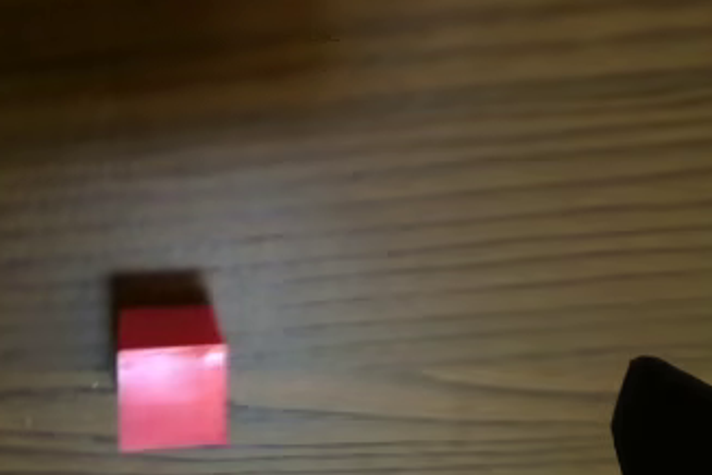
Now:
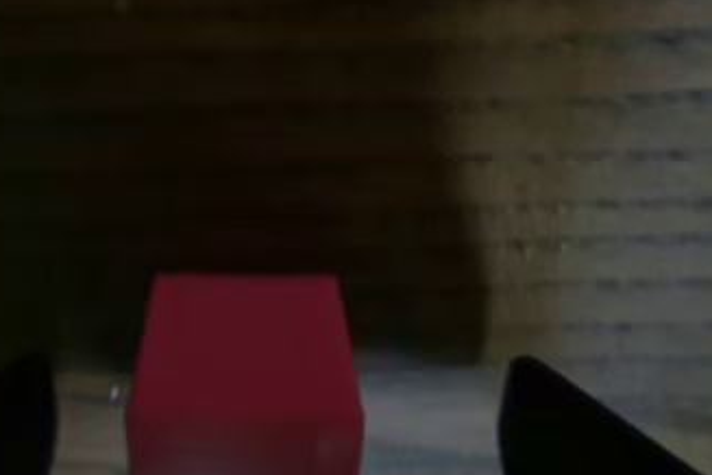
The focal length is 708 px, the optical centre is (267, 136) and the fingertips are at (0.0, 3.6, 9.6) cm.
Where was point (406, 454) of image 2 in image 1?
[260, 412]
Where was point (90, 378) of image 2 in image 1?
[83, 375]
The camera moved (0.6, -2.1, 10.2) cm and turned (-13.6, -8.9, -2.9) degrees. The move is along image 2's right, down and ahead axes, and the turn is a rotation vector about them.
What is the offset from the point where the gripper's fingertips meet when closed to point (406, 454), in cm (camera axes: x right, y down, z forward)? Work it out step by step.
Match in image 1: (260, 412)
Lens distortion: small
With the camera's turn undone = (260, 412) rotated by (13.6, 8.9, 2.9) degrees = (359, 235)
Disparity in y = 235 - 454 = -219 px
Pixels from centre = 235 - 136 = 99 px
Depth = (focal length * move down - pixels from centre * move ahead) / disparity = (708 * (-2.1) - 99 * 10.2) / (-219) = (-1486.8 - 1009.8) / (-219) = -2496.6 / (-219) = 11.4 cm
Right of the camera = (x - centre x) * depth / focal length = (406 - 267) * 11.4 / 708 = 2.2 cm
Down from the camera = (y - centre y) * depth / focal length = (454 - 136) * 11.4 / 708 = 5.1 cm
From the fingertips = (right, down, depth) - fingertips = (2.2, 5.1, 11.4) - (0.0, 3.6, 9.6) = (2.2, 1.5, 1.8) cm
Between the fingers? no
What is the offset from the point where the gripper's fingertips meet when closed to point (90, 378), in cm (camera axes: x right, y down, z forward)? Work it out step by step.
Match in image 1: (83, 375)
Lens distortion: small
With the camera's turn undone = (83, 375) rotated by (13.6, 8.9, 2.9) degrees = (196, 188)
Disparity in y = 188 - 378 = -190 px
Pixels from centre = 188 - 136 = 52 px
Depth = (focal length * move down - pixels from centre * move ahead) / disparity = (708 * (-2.1) - 52 * 10.2) / (-190) = (-1486.8 - 530.4) / (-190) = -2017.2 / (-190) = 10.6 cm
Right of the camera = (x - centre x) * depth / focal length = (90 - 267) * 10.6 / 708 = -2.6 cm
Down from the camera = (y - centre y) * depth / focal length = (378 - 136) * 10.6 / 708 = 3.6 cm
From the fingertips = (right, down, depth) - fingertips = (-2.6, 3.6, 10.6) - (0.0, 3.6, 9.6) = (-2.6, 0.0, 1.0) cm
Between the fingers? maybe
